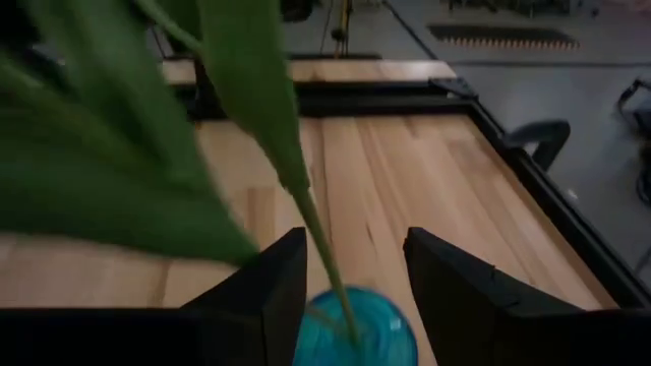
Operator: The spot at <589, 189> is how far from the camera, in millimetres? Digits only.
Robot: 1634
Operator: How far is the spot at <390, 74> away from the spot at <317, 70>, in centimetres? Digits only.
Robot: 12.2
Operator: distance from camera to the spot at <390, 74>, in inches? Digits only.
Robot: 21.8
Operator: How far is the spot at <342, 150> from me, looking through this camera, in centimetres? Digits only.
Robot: 40.7
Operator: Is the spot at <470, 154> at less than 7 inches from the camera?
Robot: nope
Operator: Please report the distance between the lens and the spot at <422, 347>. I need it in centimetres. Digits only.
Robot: 24.5
